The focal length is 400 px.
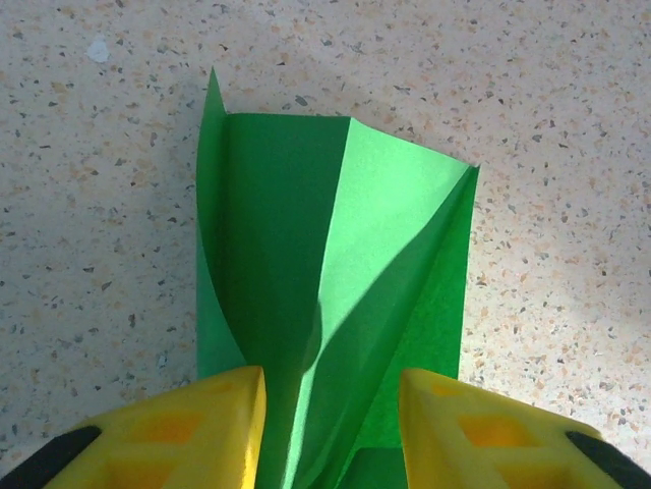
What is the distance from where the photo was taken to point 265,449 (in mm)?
105

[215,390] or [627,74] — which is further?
[627,74]

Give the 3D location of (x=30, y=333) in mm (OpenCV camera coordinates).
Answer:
(-94, 28, 124)

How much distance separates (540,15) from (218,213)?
0.16 metres

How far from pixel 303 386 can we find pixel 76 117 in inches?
4.60

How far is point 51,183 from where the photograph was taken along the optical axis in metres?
0.13

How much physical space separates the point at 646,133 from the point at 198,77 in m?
0.19

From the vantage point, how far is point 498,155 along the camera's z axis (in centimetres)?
15.8

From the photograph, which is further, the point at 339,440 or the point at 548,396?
the point at 548,396

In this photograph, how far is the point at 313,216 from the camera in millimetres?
116

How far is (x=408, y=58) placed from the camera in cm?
15.6

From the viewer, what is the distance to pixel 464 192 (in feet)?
0.50

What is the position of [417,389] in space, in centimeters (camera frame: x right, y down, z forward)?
(1.8, 2.9, 7.8)

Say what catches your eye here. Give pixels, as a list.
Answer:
- plane (336, 255)

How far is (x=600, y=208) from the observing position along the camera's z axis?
0.533 feet

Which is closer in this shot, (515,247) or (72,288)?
(72,288)

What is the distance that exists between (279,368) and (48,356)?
0.08 m

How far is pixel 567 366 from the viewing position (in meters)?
0.15
